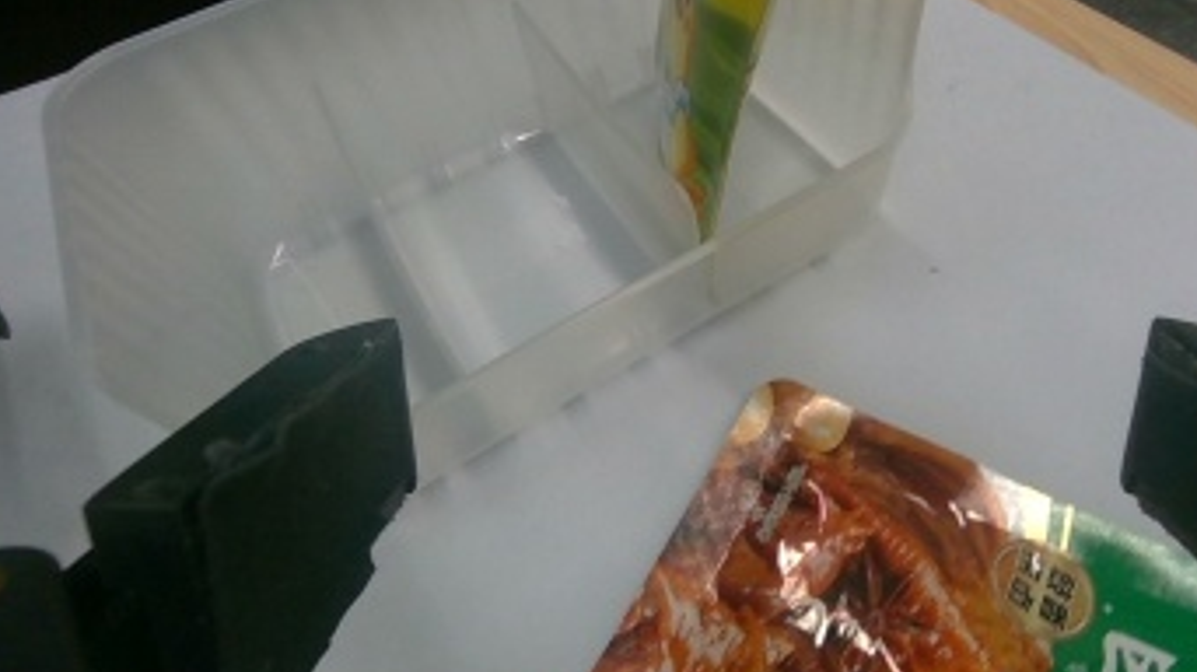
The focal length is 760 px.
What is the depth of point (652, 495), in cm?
22.9
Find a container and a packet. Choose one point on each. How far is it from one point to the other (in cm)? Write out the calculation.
Container: at (355, 152), depth ~ 28.6 cm
Packet: at (880, 589), depth ~ 19.7 cm
Gap in the image plane ~ 22.0 cm
Depth gap = 28.6 - 19.7 = 8.9 cm
Total distance = sqrt(gap in the image plane**2 + depth gap**2) = sqrt(22.0**2 + 8.9**2) = 23.7 cm
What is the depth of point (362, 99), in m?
0.275
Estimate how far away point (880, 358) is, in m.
0.251
